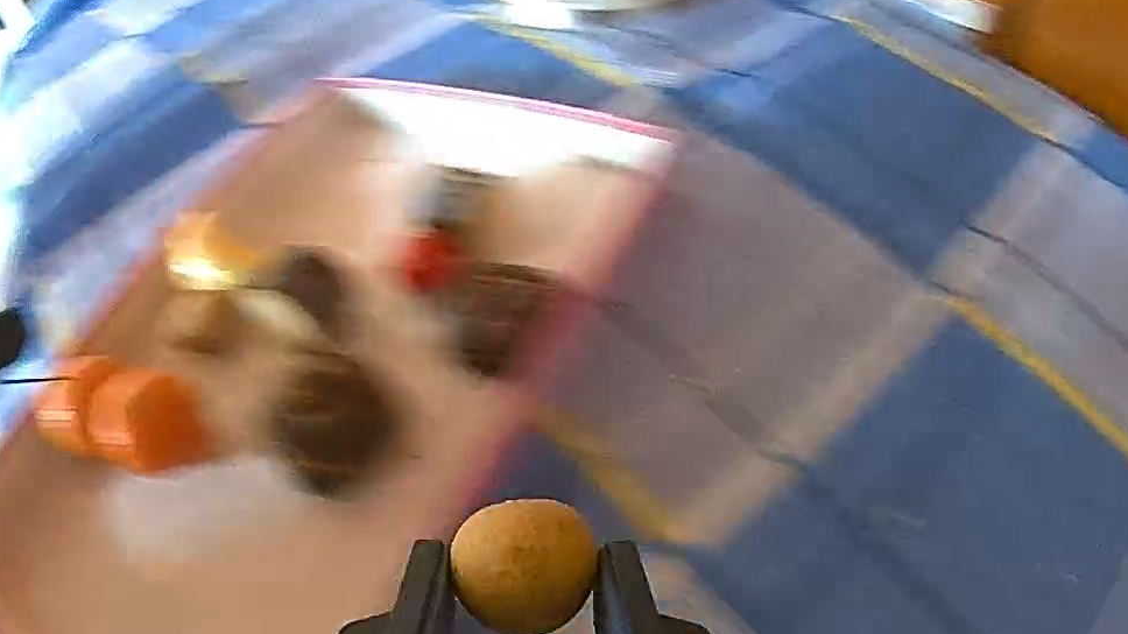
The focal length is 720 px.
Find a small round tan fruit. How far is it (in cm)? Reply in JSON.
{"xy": [521, 565], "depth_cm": 10.9}
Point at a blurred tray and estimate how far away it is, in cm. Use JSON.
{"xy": [534, 226], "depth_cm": 29.7}
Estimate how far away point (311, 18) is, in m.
0.458
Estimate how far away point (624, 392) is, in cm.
24.9
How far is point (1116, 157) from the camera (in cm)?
28.6
